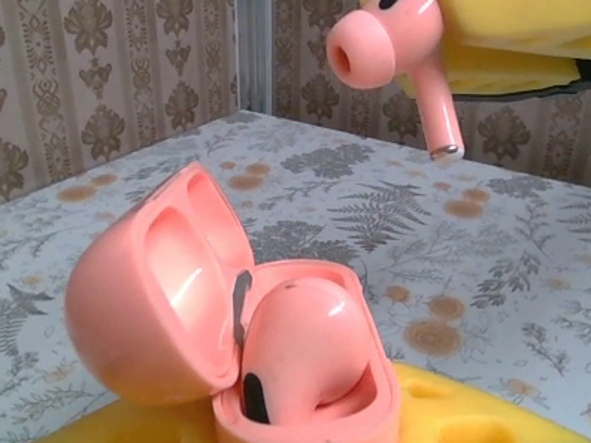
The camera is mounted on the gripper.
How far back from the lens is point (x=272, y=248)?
Roughly 0.531 m
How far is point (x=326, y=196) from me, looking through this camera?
Roughly 0.628 m
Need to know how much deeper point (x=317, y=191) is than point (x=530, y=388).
Roughly 0.258 m
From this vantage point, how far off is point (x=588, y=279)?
Roughly 0.492 m
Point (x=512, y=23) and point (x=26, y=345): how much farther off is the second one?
Roughly 0.324 m
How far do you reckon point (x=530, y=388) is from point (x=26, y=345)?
Roughly 0.342 m
